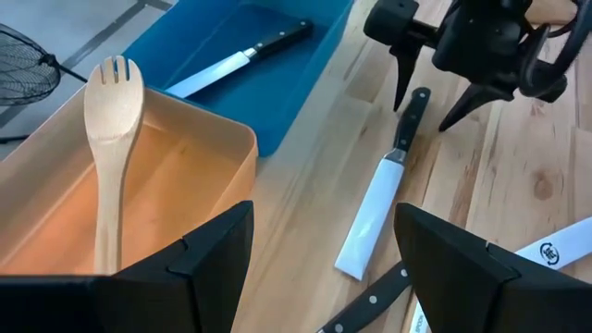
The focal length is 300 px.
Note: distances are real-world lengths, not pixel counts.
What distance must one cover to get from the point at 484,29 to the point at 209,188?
0.279m

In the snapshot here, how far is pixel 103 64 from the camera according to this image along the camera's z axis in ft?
0.981

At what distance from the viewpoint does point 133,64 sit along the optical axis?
28.2cm

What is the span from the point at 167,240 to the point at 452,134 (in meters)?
0.326

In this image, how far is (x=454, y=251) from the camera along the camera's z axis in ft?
0.233

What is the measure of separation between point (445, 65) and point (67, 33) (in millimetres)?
2141

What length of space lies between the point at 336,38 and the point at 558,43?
32.3 cm

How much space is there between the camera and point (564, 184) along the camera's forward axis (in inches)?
12.32

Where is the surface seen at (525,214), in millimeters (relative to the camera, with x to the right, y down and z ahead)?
(228, 45, 297)

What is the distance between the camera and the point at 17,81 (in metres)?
1.189

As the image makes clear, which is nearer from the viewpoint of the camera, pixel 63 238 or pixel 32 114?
pixel 63 238

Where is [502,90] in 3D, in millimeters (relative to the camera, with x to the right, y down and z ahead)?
(189, -74, 275)

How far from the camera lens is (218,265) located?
0.073 metres

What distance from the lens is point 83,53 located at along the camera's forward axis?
5.246ft

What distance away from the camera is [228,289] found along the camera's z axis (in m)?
0.080

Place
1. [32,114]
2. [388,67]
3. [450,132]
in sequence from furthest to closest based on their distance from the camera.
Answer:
[32,114] → [388,67] → [450,132]

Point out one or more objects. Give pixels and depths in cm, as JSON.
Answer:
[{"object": "wooden fork", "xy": [111, 139], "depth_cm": 26.8}]

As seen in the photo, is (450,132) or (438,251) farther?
(450,132)
